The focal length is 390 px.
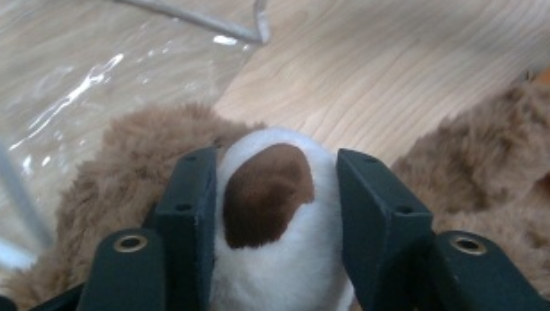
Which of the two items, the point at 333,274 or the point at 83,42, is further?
the point at 83,42

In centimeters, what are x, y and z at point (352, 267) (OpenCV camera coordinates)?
(1.8, 2.7, 9.3)

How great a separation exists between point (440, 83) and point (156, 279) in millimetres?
312

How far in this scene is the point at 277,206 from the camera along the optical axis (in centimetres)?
10.1

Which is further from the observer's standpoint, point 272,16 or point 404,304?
point 272,16

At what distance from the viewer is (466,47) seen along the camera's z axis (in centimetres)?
35.9

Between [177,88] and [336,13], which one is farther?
[336,13]

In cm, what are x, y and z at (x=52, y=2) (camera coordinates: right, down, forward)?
(-20.0, -13.8, 33.3)

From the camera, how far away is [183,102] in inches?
10.81

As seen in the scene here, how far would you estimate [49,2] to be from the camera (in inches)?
13.08

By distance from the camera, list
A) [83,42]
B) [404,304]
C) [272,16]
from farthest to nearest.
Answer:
[272,16] > [83,42] > [404,304]

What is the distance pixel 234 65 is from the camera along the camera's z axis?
307 millimetres

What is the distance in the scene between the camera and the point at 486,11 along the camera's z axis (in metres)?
0.404

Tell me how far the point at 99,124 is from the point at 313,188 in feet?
0.640

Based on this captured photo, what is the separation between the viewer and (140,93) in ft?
0.901

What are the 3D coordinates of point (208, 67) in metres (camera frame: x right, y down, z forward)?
(-0.053, -0.069, 0.302)

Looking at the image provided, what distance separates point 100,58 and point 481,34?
1.101 feet

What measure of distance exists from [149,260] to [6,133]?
23.4cm

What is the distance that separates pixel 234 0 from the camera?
0.365m

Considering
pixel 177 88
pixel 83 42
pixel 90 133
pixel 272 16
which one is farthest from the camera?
pixel 272 16

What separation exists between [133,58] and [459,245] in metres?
0.283

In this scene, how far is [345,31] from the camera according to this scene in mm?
354

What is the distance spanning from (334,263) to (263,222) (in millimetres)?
21
